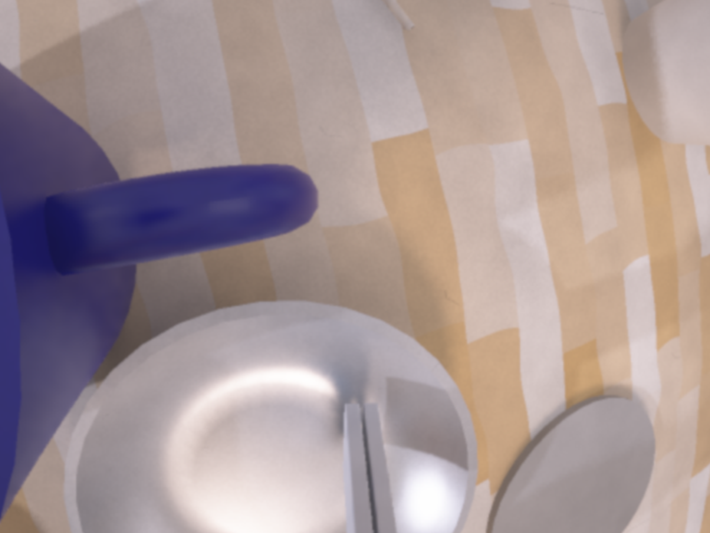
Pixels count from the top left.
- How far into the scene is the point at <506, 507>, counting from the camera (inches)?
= 6.1
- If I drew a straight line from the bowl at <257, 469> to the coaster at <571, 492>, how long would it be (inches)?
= 4.7
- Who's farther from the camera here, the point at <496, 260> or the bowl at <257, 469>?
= point at <496, 260>
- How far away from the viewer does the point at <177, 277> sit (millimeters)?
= 121
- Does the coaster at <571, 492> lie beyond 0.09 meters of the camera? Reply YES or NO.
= YES
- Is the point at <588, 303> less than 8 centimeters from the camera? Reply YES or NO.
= NO
